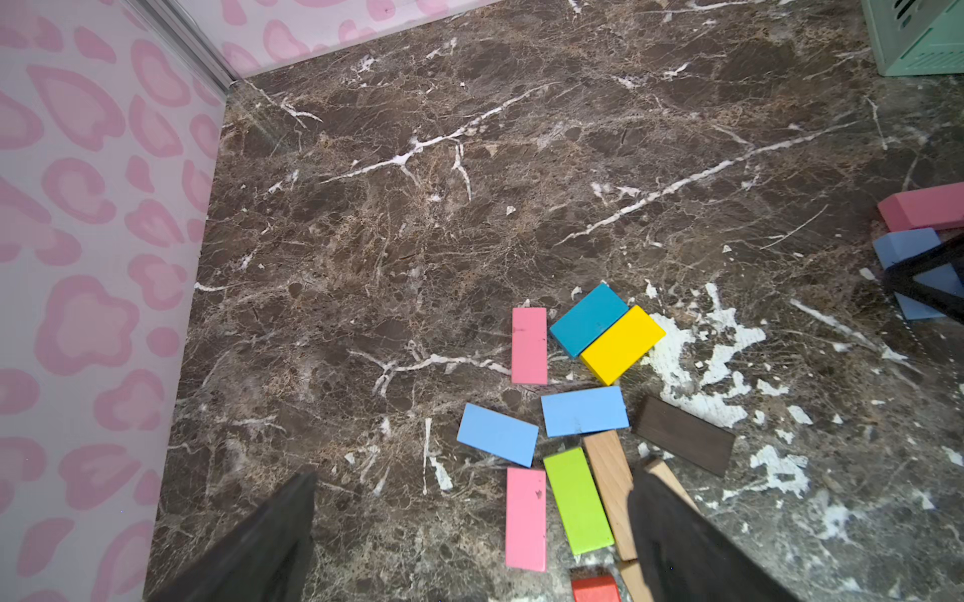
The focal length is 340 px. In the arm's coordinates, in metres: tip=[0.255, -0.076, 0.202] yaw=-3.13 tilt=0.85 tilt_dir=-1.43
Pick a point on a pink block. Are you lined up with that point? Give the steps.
Pink block: at (527, 481)
Spot straight below the gripper: (504, 458)
Offset right in the image ≈ 0.017 m
Offset up in the image ≈ -0.015 m
Image right, in the arm's axes = (cos(yaw), sin(yaw)) = (cos(-3.13), sin(-3.13)) = (-1.000, -0.012)
Image up, in the arm's axes = (-sin(yaw), cos(yaw)) = (0.012, -1.000)
Move = offset right × image right + offset up × image up = 0.017 × (-1.000, -0.012) + (-0.015) × (0.012, -1.000) = (-0.017, 0.015) m
New position = tip + move = (0.255, -0.076) + (-0.017, 0.015) = (0.238, -0.061) m
Length of the move = √((-0.017)² + 0.015²) = 0.023 m
Lined up (within 0.02 m)? 0.023 ≥ 0.02, so no
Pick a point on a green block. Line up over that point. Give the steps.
Green block: at (567, 469)
Spot straight below the gripper: (504, 458)
Offset right in the image ≈ 0.046 m
Offset up in the image ≈ -0.007 m
Image right, in the arm's axes = (cos(yaw), sin(yaw)) = (cos(-3.13), sin(-3.13)) = (-1.000, -0.012)
Image up, in the arm's axes = (-sin(yaw), cos(yaw)) = (0.012, -1.000)
Move = offset right × image right + offset up × image up = 0.046 × (-1.000, -0.012) + (-0.007) × (0.012, -1.000) = (-0.046, 0.006) m
New position = tip + move = (0.255, -0.076) + (-0.046, 0.006) = (0.209, -0.070) m
Length of the move = √((-0.046)² + 0.006²) = 0.046 m
Already lined up (within 0.02 m)? 0.046 ≥ 0.02, so no
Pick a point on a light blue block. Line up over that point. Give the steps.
Light blue block: at (590, 410)
Spot straight below the gripper: (504, 458)
Offset right in the image ≈ 0.066 m
Offset up in the image ≈ 0.031 m
Image right, in the arm's axes = (cos(yaw), sin(yaw)) = (cos(-3.13), sin(-3.13)) = (-1.000, -0.012)
Image up, in the arm's axes = (-sin(yaw), cos(yaw)) = (0.012, -1.000)
Move = offset right × image right + offset up × image up = 0.066 × (-1.000, -0.012) + 0.031 × (0.012, -1.000) = (-0.066, -0.032) m
New position = tip + move = (0.255, -0.076) + (-0.066, -0.032) = (0.189, -0.108) m
Length of the move = √((-0.066)² + (-0.032)²) = 0.073 m
Already lined up (within 0.02 m)? 0.073 ≥ 0.02, so no
